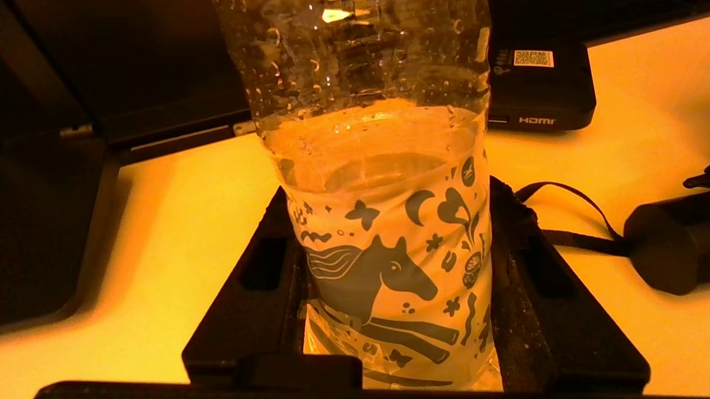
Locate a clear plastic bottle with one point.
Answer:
(380, 219)

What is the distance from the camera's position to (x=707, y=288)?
17.2 centimetres

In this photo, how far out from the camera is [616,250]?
0.188 m

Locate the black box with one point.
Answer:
[540, 84]

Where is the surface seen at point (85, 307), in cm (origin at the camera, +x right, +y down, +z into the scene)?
(-14.5, 5.8, 20.0)

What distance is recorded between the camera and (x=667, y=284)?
165mm

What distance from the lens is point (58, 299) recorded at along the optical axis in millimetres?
182

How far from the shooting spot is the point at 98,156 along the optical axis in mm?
241

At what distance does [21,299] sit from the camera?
18.5 centimetres

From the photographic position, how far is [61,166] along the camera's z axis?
0.790 ft

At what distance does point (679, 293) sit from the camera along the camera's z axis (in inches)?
6.33
